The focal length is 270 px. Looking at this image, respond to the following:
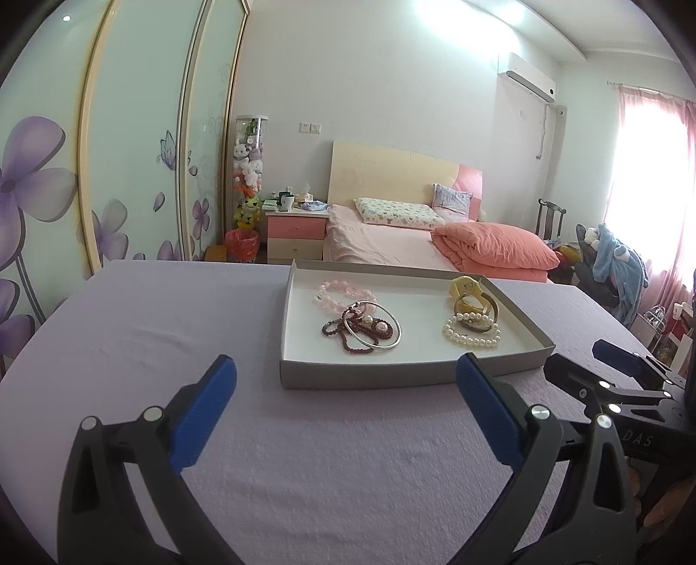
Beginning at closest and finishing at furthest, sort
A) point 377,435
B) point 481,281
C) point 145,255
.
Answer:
point 377,435 < point 481,281 < point 145,255

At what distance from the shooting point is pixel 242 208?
192.5cm

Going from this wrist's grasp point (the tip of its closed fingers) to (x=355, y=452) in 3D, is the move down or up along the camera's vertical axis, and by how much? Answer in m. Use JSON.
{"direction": "down", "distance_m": 0.092}

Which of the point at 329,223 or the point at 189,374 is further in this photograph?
the point at 329,223

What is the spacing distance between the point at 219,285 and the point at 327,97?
6.911 feet

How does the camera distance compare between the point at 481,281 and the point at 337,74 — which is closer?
the point at 481,281

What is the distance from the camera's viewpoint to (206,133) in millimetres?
1369

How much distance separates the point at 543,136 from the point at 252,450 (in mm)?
3665

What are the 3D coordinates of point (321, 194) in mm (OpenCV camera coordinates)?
(-217, -762, 2174)

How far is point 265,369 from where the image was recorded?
0.775ft

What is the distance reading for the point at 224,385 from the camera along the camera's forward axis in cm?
9.2

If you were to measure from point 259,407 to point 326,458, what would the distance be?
70 mm

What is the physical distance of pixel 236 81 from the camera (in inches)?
62.23

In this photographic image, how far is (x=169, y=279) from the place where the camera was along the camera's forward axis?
1.140ft

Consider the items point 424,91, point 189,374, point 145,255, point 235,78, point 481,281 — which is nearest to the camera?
point 189,374

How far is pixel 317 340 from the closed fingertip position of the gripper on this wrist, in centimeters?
15.6

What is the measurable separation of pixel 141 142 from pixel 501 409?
1.242m

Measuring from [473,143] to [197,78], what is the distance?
7.867 feet

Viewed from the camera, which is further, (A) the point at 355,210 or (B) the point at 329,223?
(A) the point at 355,210

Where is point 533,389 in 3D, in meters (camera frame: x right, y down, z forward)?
(0.217, 0.123, 0.236)

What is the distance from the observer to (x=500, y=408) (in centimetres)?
7.0

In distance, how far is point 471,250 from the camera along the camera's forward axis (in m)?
1.268

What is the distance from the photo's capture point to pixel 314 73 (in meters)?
1.676

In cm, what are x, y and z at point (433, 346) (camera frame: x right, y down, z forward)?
(10.2, 7.4, 29.6)

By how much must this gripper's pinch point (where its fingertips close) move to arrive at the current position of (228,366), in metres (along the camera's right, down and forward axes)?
(-0.048, -0.001, -0.033)

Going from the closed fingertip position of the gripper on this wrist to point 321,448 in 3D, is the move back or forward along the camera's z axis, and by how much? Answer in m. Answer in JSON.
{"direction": "forward", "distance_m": 0.041}

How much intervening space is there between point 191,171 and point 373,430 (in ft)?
5.272
